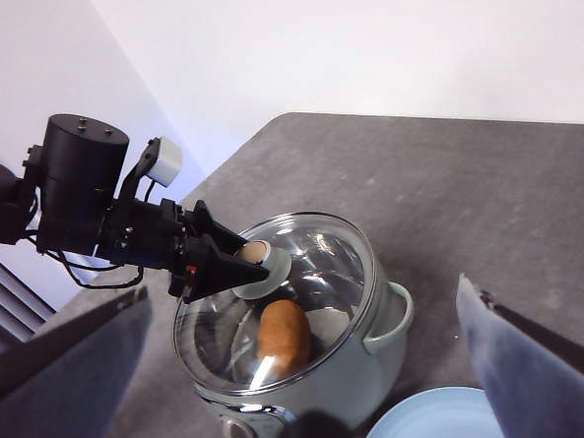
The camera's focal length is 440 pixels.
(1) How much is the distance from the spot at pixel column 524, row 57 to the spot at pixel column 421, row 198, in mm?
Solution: Somewhere around 266mm.
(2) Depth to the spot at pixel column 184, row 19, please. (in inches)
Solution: It's roughly 46.8in from the lens.
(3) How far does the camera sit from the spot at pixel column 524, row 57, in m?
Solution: I'd say 0.674m.
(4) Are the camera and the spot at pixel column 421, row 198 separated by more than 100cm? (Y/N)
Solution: N.
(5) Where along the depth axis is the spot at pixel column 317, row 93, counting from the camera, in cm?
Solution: Depth: 104.3cm.
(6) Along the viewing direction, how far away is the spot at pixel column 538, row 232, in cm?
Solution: Its depth is about 56.6cm.
